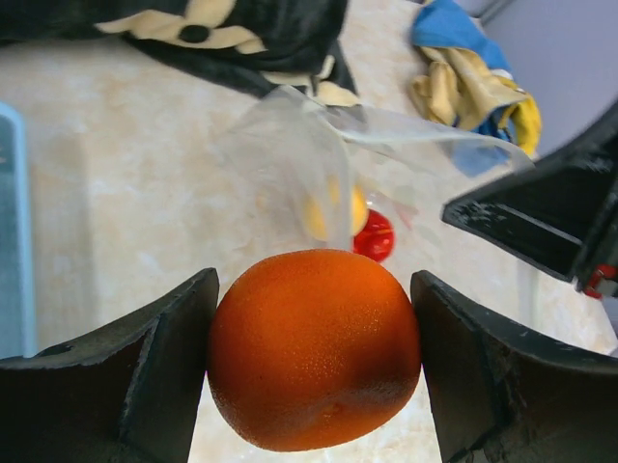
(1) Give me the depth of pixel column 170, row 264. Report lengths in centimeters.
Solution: About 34.2 cm.
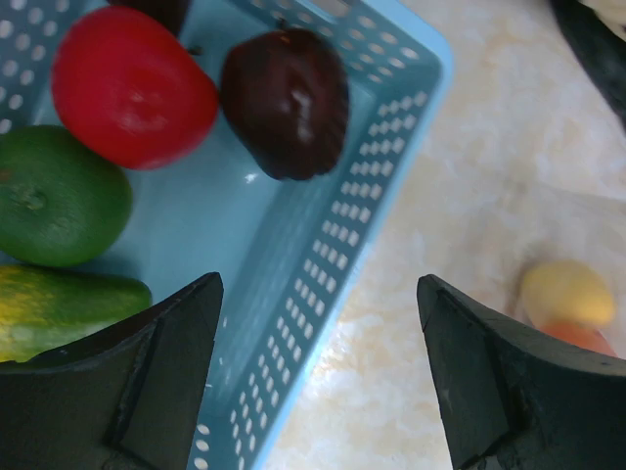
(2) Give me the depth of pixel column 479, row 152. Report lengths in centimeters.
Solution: About 31.4 cm.
